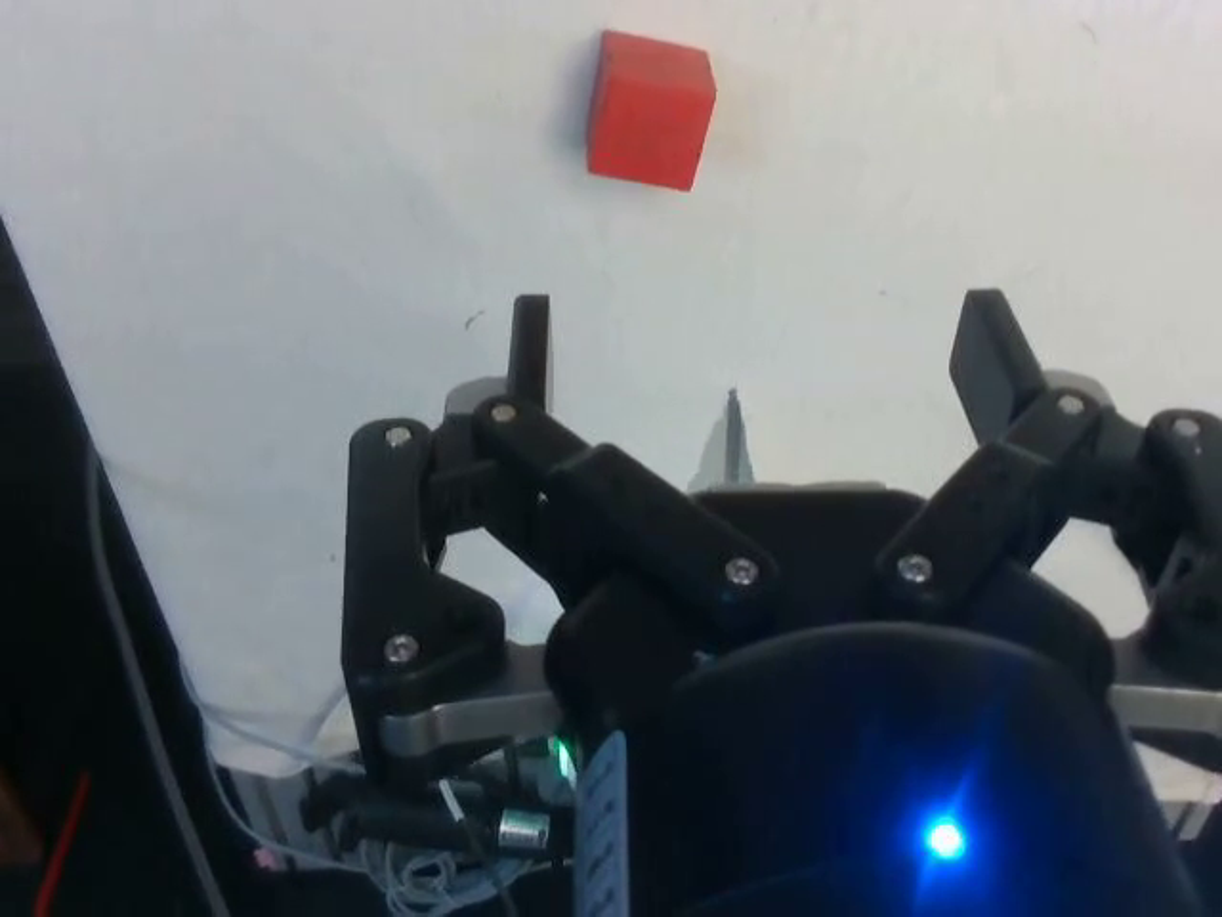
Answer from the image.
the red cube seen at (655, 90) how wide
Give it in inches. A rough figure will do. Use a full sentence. The red cube seen at (655, 90) has a width of 2 inches.
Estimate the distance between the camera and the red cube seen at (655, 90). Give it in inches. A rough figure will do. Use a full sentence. From the lens, the red cube seen at (655, 90) is about 20 inches away.
